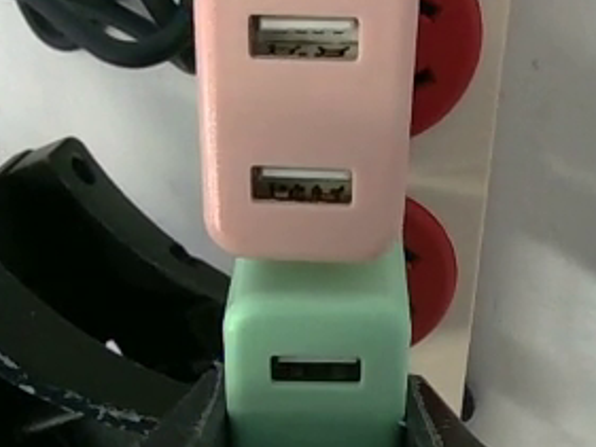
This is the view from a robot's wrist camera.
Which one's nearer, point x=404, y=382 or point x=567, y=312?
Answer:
Point x=404, y=382.
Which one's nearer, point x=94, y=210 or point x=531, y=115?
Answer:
Point x=531, y=115.
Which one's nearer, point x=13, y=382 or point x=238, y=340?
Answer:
Point x=238, y=340.
